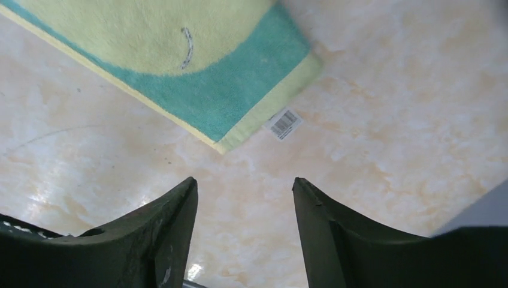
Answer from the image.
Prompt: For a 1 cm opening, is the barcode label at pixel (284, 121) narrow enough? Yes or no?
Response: no

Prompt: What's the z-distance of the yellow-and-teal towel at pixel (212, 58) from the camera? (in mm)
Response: 200 mm

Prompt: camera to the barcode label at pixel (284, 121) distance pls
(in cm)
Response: 23.5 cm

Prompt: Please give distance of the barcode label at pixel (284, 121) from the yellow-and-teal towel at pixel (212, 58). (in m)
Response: 0.083 m

